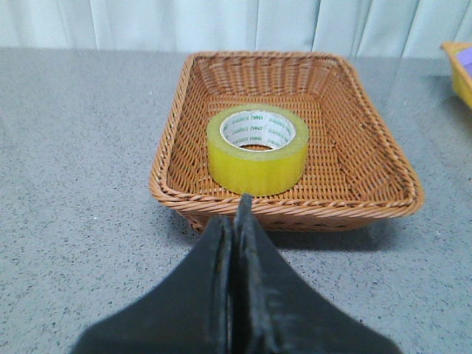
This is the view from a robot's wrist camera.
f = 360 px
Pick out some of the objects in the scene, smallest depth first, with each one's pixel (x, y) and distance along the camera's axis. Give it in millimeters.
brown wicker basket: [355, 175]; 402 mm
yellow tape roll: [256, 150]; 455 mm

